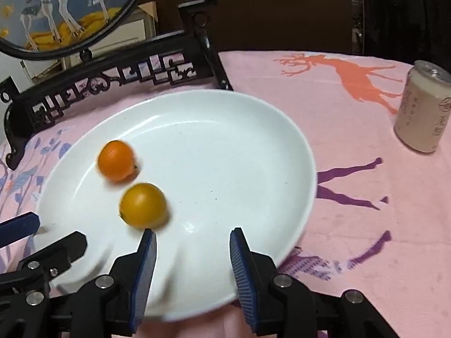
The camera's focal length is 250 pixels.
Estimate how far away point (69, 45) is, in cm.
28.9
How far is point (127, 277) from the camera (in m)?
0.083
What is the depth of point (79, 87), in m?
0.347
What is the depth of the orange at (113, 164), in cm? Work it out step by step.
Real size ~ 3.8 cm
Edges: (103, 175), (130, 147)
Size in the image = sqrt((130 - 103)**2 + (175 - 147)**2) = 39 px
Distance from the camera = focal length * real size / size in the image = 250 * 3.8 / 39 = 24.4 cm
